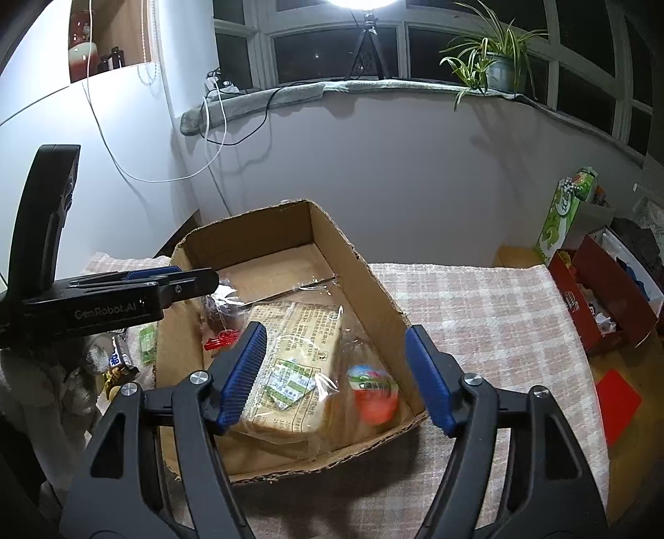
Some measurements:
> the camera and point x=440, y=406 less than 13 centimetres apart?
yes
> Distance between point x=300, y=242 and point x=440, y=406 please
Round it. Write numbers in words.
twenty-seven centimetres
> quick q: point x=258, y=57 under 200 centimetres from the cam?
yes
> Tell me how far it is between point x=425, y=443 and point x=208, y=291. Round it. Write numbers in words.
nineteen centimetres
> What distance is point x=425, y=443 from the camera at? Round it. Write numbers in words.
fourteen centimetres
